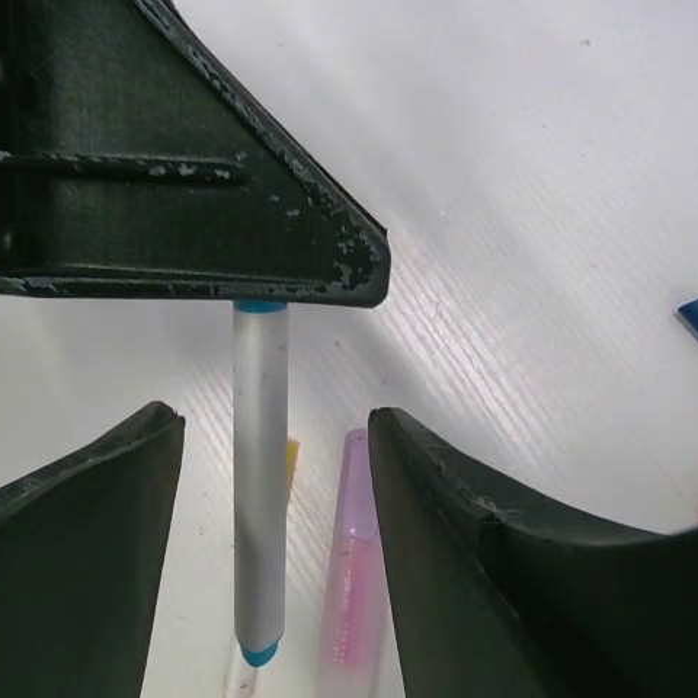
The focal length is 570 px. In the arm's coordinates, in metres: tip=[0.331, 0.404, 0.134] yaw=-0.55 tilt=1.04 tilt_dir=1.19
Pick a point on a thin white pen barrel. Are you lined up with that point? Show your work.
Thin white pen barrel: pixel (262, 333)
Where the gripper would land if lowered vertically: (273, 416)
Error right in the image ≈ 0.007 m
Error up in the image ≈ 0.016 m
Image right, in the arm's axes = (cos(yaw), sin(yaw)) = (cos(-0.55), sin(-0.55)) = (0.853, -0.523)
Image up, in the arm's axes = (-sin(yaw), cos(yaw)) = (0.523, 0.853)
Move = error right × image right + error up × image up = 0.007 × (0.853, -0.523) + 0.016 × (0.523, 0.853) = (0.014, 0.010) m
Target = tip + move = (0.331, 0.404) + (0.014, 0.010) = (0.345, 0.414) m
Distance to move = √(0.014² + 0.010²) = 0.017 m
Lined up (within 0.02 m)? 0.017 < 0.02, so yes
